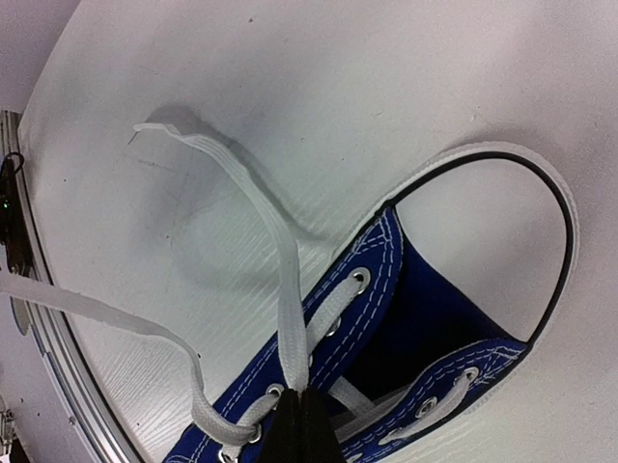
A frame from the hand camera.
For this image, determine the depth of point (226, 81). ~18.9 centimetres
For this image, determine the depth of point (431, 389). ~9.4 centimetres
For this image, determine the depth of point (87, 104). ~26.9 centimetres
